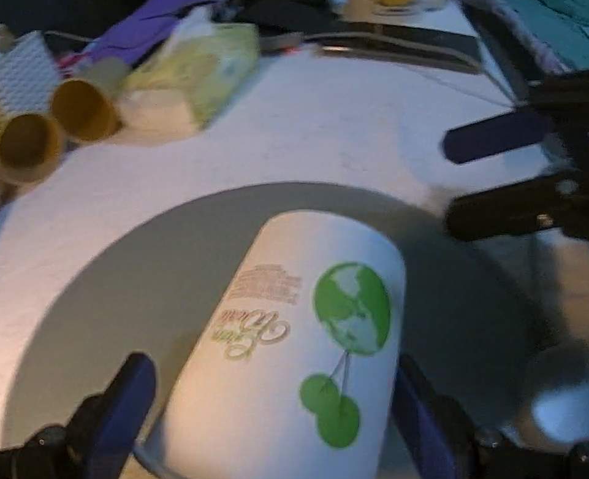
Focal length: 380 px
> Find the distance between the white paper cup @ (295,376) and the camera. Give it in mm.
The depth is 69 millimetres.
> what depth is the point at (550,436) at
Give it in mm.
Roughly 112 millimetres from the viewpoint.
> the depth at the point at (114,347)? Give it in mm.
181 millimetres from the camera.
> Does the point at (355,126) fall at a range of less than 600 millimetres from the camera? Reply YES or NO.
YES
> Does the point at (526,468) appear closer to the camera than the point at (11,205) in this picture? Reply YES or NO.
YES
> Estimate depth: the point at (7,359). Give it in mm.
It's about 187 millimetres away.
